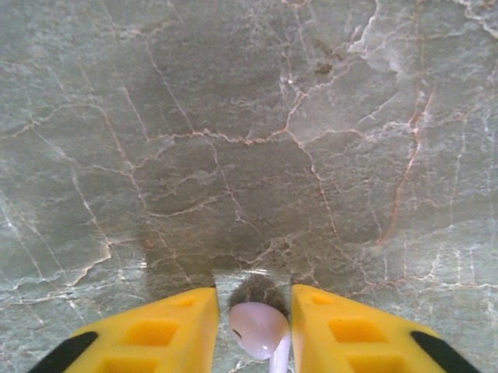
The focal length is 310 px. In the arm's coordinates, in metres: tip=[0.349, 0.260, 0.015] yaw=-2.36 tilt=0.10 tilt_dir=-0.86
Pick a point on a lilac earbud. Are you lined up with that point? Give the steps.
Lilac earbud: pixel (257, 327)
Spot straight below the gripper: (253, 298)
Offset right in the picture ≈ 0.001 m
Offset up in the picture ≈ -0.005 m
Picture right, in the arm's axes = (cos(yaw), sin(yaw)) = (cos(-2.36), sin(-2.36)) = (-0.710, -0.704)
Picture up, in the arm's axes = (-sin(yaw), cos(yaw)) = (0.704, -0.710)
Move = offset right × picture right + offset up × picture up = 0.001 × (-0.710, -0.704) + (-0.005) × (0.704, -0.710) = (-0.004, 0.003) m
New position = tip + move = (0.349, 0.260) + (-0.004, 0.003) = (0.345, 0.263) m
Length of the move = √((-0.004)² + 0.003²) = 0.005 m
Lined up (within 0.02 m)? 0.005 < 0.02, so yes
